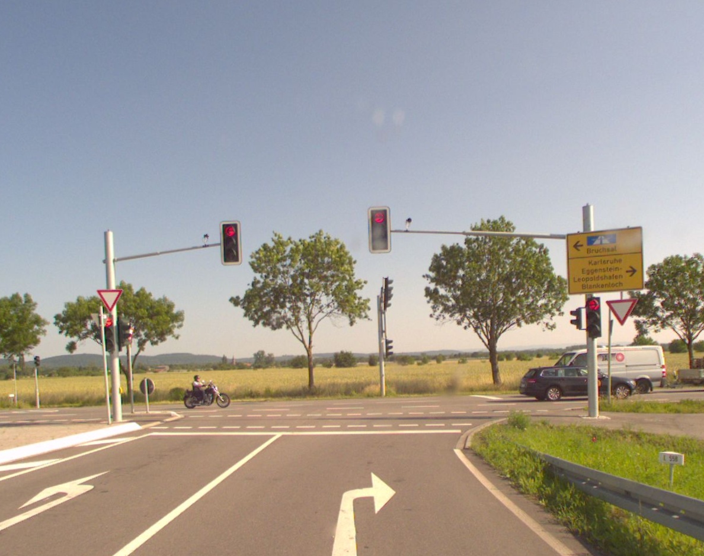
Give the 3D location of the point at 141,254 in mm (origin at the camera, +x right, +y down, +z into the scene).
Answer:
(-6742, -694, 18545)

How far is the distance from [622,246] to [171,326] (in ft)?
121

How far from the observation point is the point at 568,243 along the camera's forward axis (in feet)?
56.2

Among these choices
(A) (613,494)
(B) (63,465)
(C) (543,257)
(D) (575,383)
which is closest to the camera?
(A) (613,494)

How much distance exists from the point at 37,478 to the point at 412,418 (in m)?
10.9

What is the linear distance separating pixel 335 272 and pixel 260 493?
3631 cm

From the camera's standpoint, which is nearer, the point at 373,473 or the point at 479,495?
the point at 479,495

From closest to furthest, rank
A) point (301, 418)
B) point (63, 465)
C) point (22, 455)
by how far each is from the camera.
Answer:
point (63, 465)
point (22, 455)
point (301, 418)

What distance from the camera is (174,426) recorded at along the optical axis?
15.8 m

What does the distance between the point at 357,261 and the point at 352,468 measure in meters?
36.2

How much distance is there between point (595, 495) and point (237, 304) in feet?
124

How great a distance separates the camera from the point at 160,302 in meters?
45.3

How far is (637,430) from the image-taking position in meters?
13.2

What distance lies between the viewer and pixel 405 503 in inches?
247

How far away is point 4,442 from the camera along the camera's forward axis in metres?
11.5

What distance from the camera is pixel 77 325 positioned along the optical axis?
42.2 meters

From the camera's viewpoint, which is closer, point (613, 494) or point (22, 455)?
point (613, 494)

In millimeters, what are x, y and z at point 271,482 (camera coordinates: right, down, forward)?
(-1108, 2727, 7438)

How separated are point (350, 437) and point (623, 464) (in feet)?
19.2

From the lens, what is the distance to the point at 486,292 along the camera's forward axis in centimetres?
4410

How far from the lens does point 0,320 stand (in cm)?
4513

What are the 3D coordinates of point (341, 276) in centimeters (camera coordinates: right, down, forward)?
(-92, -5, 4422)
